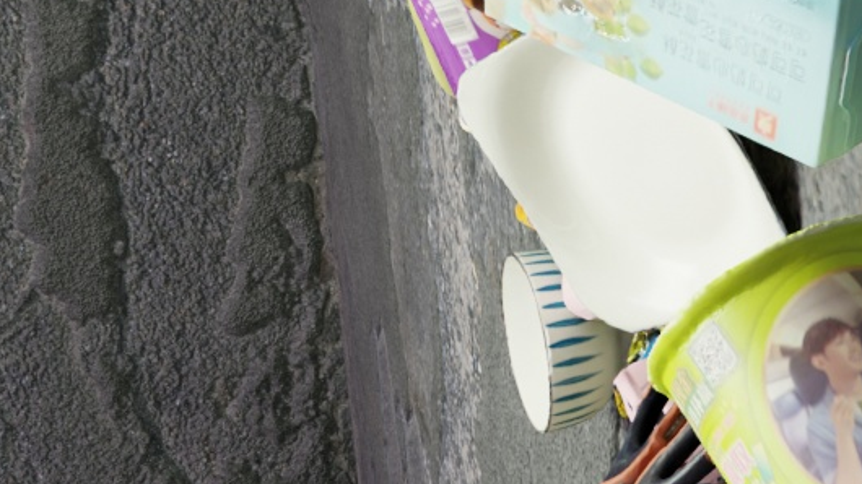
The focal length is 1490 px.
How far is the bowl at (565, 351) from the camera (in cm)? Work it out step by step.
Opposite edges: (544, 250), (544, 432)
Real size ≈ 11.6 cm
Size in the image = 432 - 250 = 182 px
Depth = focal length · real size / size in the image = 1490 · 11.6 / 182 = 95.0 cm
